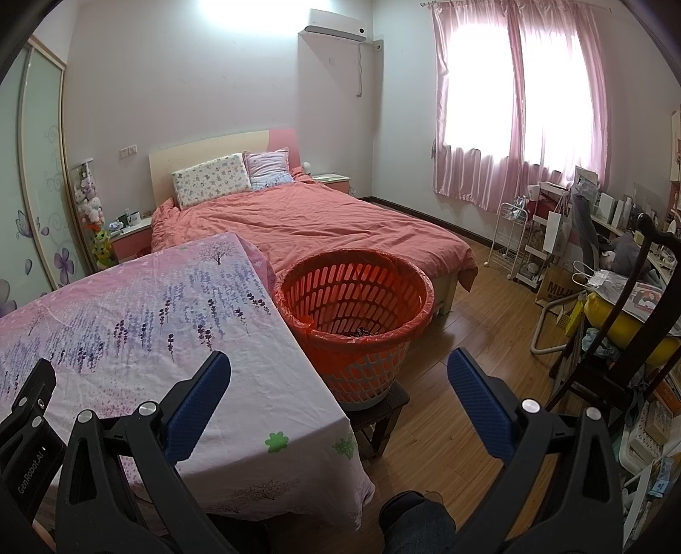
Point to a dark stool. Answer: <376, 416>
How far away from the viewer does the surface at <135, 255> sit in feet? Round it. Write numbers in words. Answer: Six feet
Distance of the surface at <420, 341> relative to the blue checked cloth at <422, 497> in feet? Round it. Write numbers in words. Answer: Blue checked cloth not found
